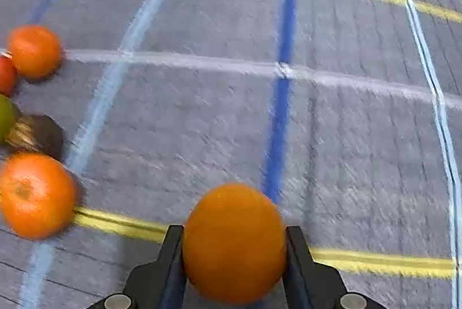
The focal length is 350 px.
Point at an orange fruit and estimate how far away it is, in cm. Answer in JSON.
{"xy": [233, 242], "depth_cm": 9.8}
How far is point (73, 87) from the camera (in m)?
0.21
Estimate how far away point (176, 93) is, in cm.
20.1
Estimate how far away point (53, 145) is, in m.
0.17
